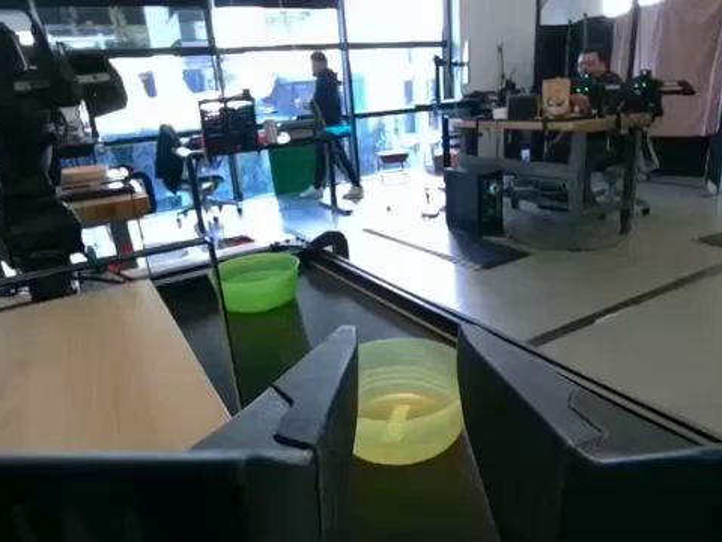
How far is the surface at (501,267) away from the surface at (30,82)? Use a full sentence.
distance from the surface at (501,267) to the surface at (30,82) is roughly 2.50 m
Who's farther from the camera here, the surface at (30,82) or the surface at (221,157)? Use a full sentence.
Between the surface at (30,82) and the surface at (221,157), the more distant from the lens is the surface at (221,157).
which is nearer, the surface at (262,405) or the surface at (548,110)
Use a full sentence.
Of the surface at (262,405) and the surface at (548,110), nearest the camera position is the surface at (262,405).
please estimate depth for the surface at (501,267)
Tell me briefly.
The depth at the surface at (501,267) is 2.71 m.
